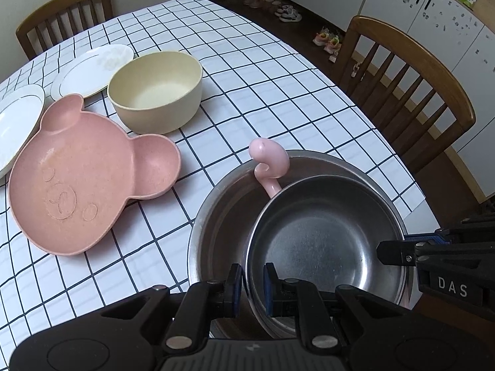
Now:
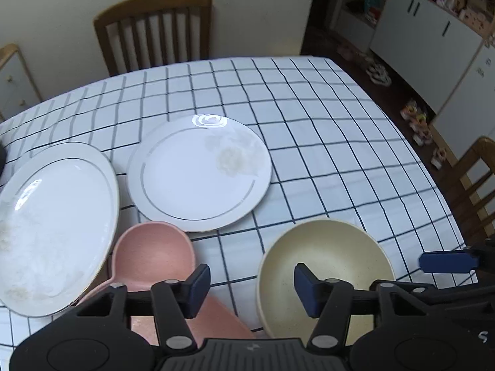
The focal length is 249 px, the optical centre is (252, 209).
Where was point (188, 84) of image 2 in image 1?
[87, 40]
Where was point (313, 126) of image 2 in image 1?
[170, 33]
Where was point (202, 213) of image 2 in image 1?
[93, 91]
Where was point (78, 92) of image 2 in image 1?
[15, 73]
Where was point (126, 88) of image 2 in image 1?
[48, 57]
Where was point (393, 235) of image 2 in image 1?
[231, 68]
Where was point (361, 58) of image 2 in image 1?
[268, 4]
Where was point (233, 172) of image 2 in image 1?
[112, 68]
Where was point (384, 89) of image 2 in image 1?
[295, 25]
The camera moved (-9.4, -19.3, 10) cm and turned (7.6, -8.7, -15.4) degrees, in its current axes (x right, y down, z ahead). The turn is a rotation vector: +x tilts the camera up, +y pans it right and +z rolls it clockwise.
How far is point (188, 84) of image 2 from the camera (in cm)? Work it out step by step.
In image 1: (87, 40)
Lens distortion: too large to triangulate
Depth by eye ≈ 34.7 cm
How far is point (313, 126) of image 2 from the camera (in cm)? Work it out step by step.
In image 1: (170, 33)
Lens distortion: too large to triangulate
Depth by eye ≈ 32.5 cm
